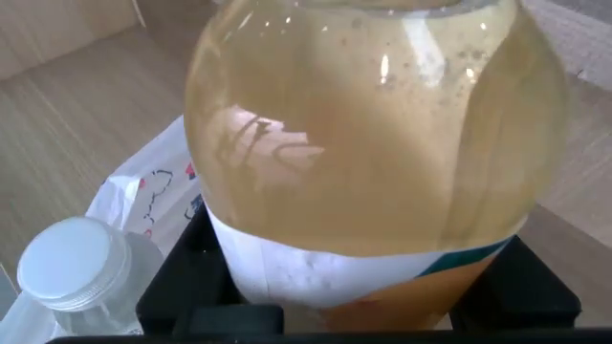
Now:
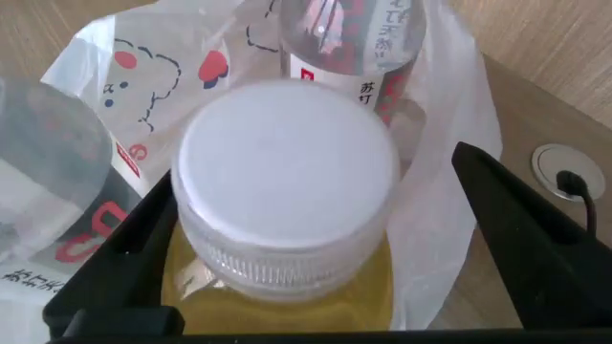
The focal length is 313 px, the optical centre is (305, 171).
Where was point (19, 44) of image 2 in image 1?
[26, 139]
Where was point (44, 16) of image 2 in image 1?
[41, 111]
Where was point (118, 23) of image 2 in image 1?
[136, 158]
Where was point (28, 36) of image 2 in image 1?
[32, 131]
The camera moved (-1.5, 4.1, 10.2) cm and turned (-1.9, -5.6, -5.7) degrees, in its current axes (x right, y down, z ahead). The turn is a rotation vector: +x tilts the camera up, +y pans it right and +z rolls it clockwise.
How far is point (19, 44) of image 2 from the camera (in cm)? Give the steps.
Match in image 1: (26, 139)
Lens distortion: small
Without the rotation = (26, 139) rotated by (1.9, 5.6, 5.7) degrees = (80, 107)
Shift in y = 107 - 44 = 63 px
Pixels from centre = 107 - 171 = -64 px
Depth = (focal length × move down - pixels from centre × move ahead) / shift = (313 × 4.1 - (-64) × 10.2) / 63 = (1283.3 - (-652.8)) / 63 = 1936.1 / 63 = 30.7 cm
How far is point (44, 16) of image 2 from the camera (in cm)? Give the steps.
Match in image 1: (41, 111)
Lens distortion: small
Without the rotation = (41, 111) rotated by (1.9, 5.6, 5.7) degrees = (95, 82)
Shift in y = 82 - 16 = 66 px
Pixels from centre = 82 - 171 = -89 px
Depth = (focal length × move down - pixels from centre × move ahead) / shift = (313 × 4.1 - (-89) × 10.2) / 66 = (1283.3 - (-907.8)) / 66 = 2191.1 / 66 = 33.2 cm
